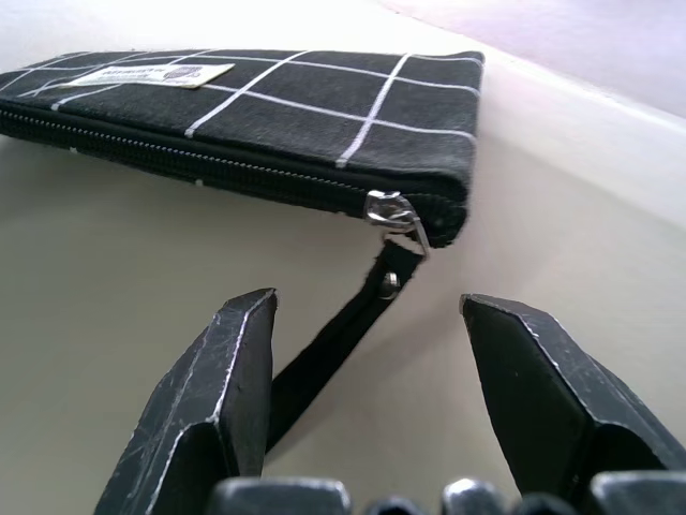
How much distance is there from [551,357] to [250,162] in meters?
0.08

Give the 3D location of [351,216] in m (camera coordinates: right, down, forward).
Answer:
(0.003, -0.010, 0.101)

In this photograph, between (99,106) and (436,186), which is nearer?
(436,186)

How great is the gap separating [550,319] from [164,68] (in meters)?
0.15

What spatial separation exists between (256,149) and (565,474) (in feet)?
0.30

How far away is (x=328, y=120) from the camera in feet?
0.35

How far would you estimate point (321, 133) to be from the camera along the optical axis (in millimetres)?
102

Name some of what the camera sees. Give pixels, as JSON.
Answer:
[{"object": "black strap", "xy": [331, 349]}]

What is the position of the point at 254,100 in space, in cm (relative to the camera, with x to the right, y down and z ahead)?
(-2.4, -4.4, 12.0)

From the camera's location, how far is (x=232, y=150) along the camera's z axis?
0.11 meters

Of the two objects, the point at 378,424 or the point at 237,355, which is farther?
the point at 378,424

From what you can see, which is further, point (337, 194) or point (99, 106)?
point (99, 106)

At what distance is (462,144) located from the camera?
11.1cm

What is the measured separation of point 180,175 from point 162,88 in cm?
4.1

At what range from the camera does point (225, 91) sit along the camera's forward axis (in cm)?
12.9

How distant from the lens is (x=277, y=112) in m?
0.12

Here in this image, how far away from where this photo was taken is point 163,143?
11.1 centimetres

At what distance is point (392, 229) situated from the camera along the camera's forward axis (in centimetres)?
9.3
